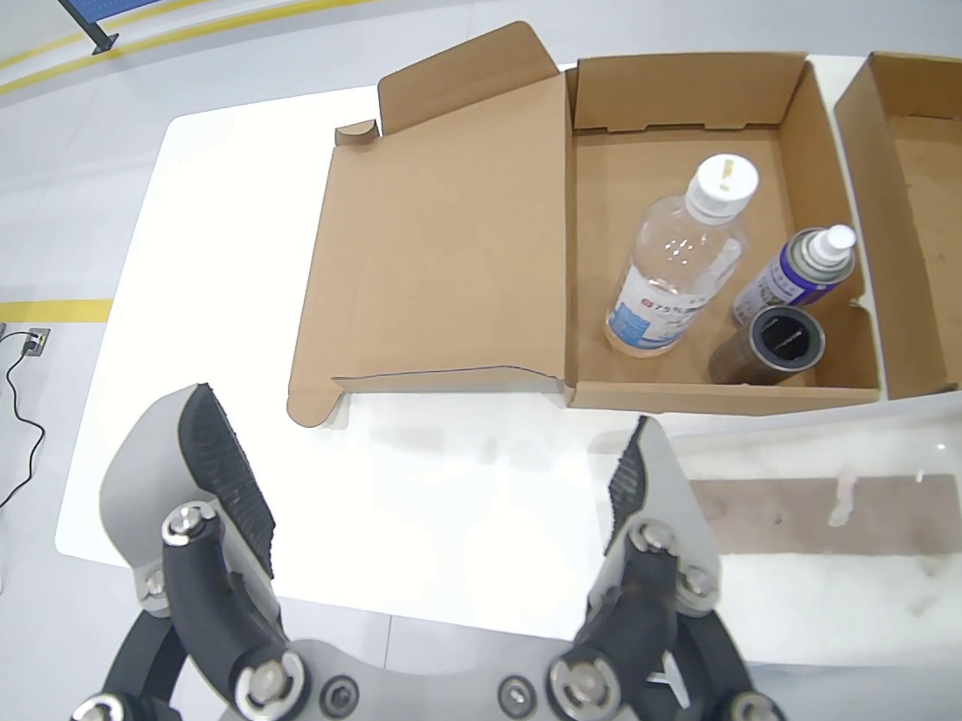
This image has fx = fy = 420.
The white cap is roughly 29 millimeters across.
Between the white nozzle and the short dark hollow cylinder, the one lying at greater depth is the short dark hollow cylinder.
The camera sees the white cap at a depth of 201 millimeters.
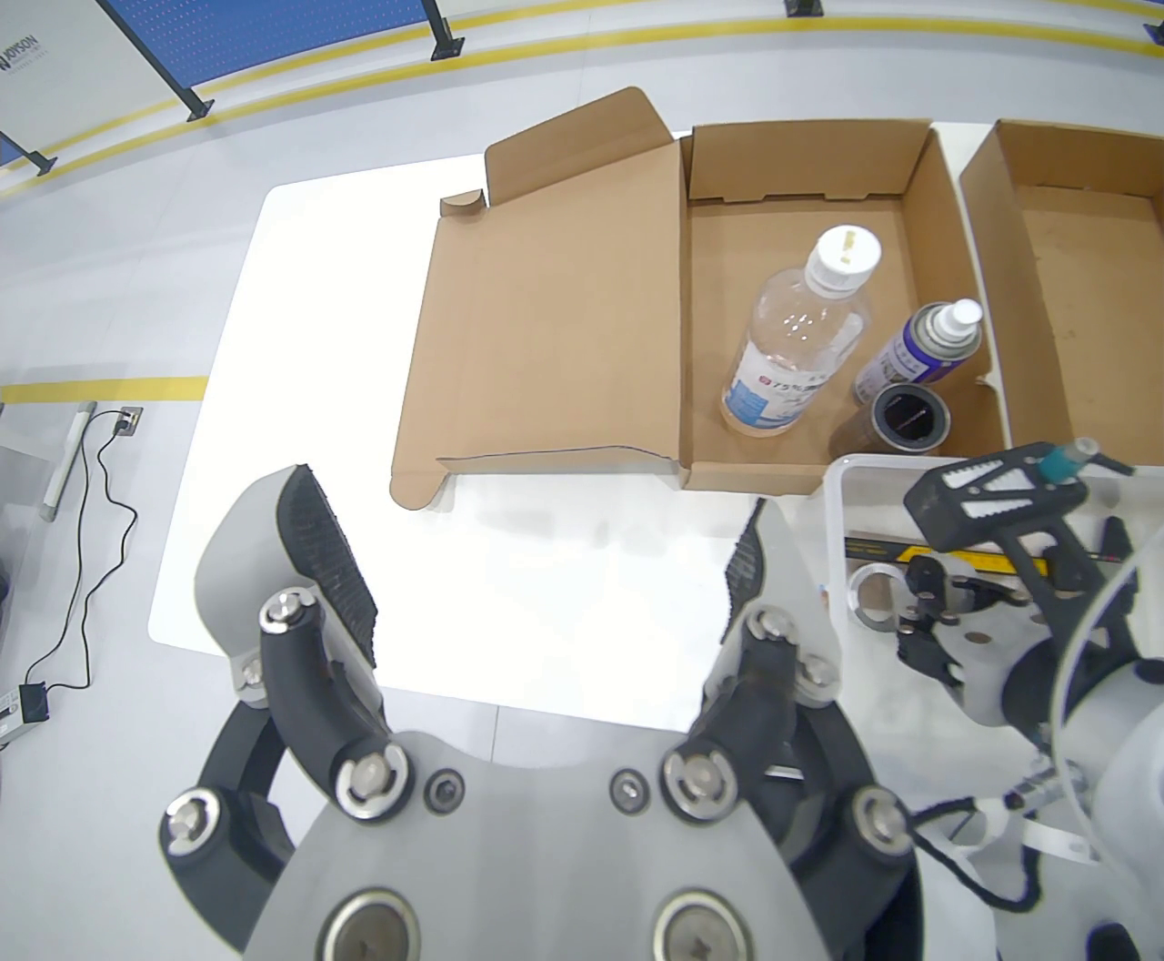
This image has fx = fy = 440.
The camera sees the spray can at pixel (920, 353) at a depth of 276 millimeters.
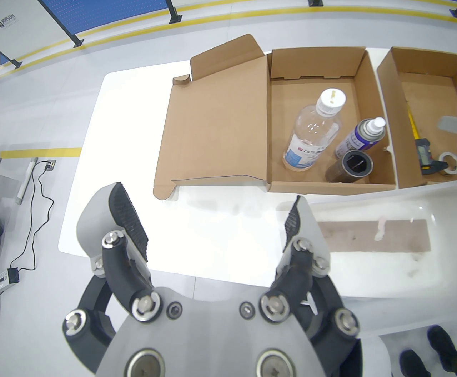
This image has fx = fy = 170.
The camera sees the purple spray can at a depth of 279 millimeters.
